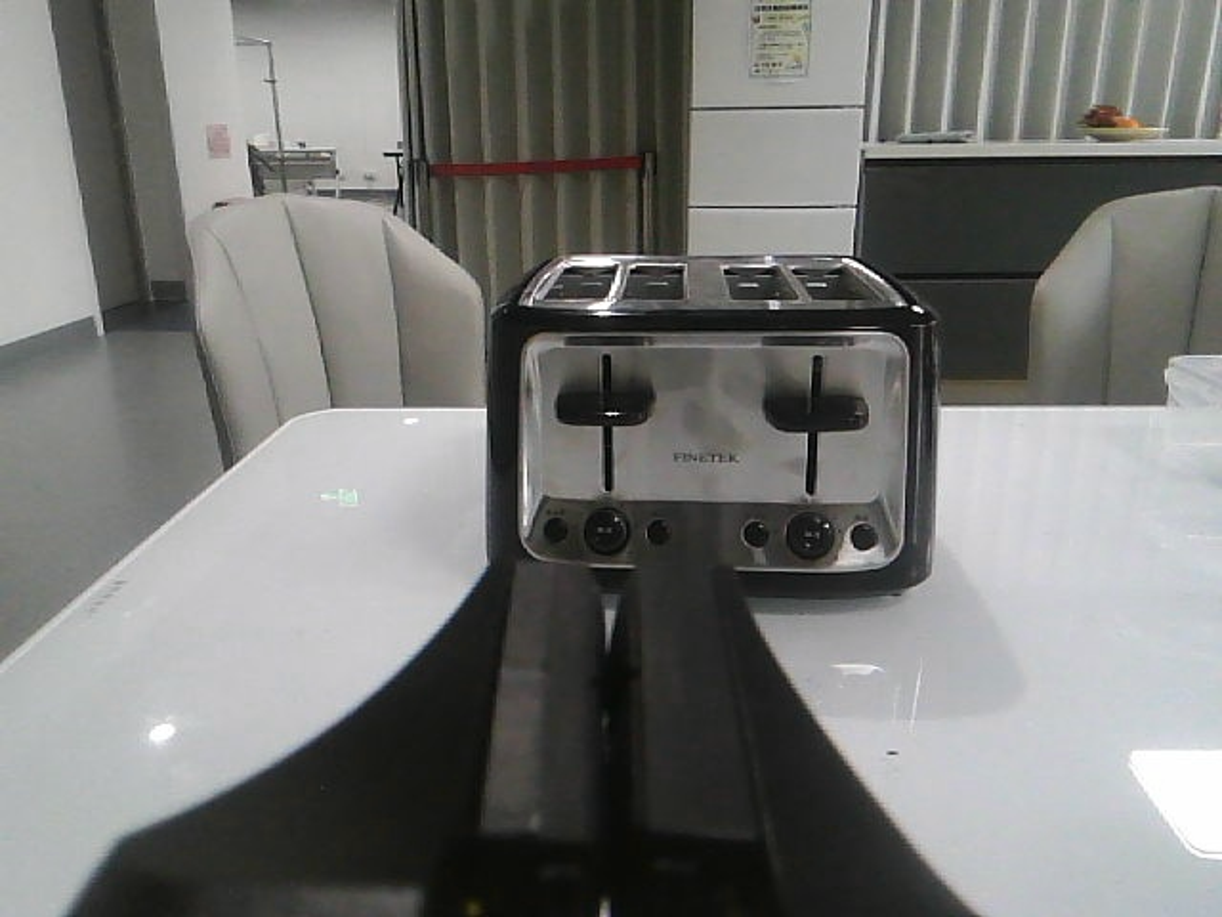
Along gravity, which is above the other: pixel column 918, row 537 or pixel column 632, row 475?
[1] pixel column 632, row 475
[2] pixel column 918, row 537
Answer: 1
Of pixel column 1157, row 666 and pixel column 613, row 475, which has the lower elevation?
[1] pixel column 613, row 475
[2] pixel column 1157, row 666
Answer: 2
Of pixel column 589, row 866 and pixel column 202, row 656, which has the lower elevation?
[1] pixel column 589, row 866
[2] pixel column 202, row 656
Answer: 2
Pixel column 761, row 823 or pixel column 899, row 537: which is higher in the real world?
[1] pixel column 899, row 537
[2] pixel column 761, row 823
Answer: 2
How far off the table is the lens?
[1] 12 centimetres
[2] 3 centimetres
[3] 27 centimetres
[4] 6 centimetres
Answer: 3
